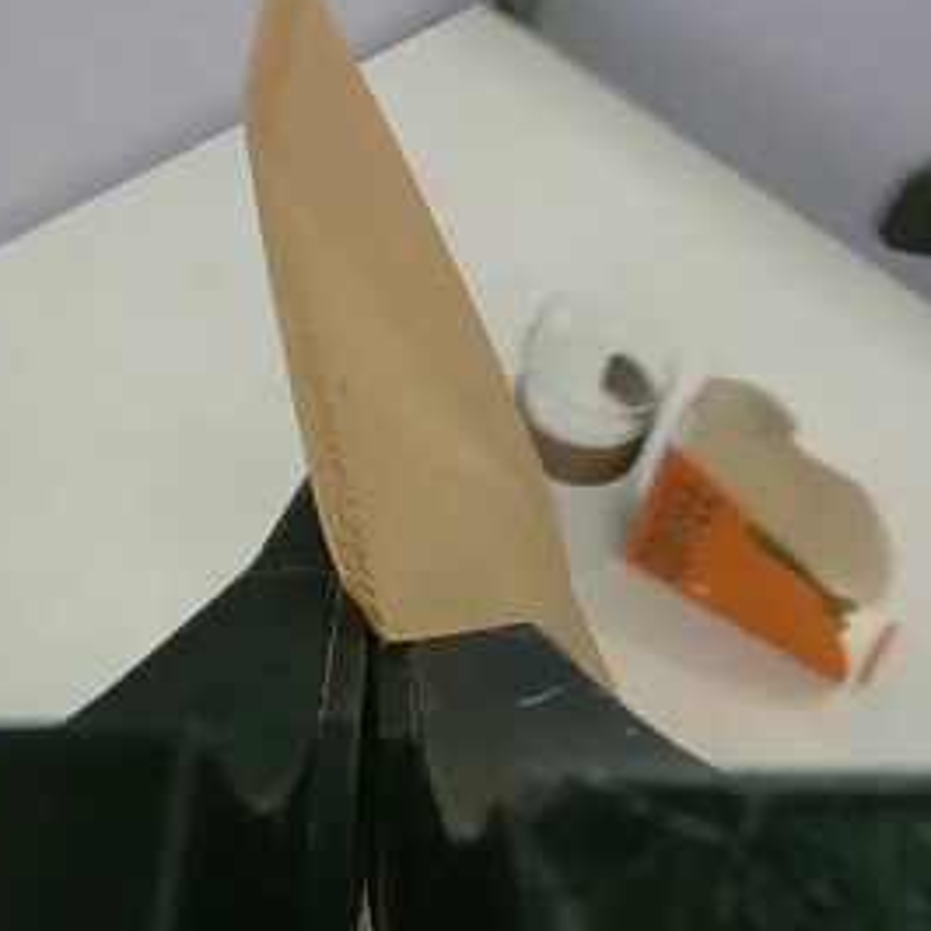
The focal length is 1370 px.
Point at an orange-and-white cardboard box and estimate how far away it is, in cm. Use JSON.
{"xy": [771, 537], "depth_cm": 64.6}
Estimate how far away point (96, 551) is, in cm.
71.2
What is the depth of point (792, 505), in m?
0.656
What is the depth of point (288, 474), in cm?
75.7
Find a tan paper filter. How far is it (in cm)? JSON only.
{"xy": [435, 509], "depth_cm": 11.7}
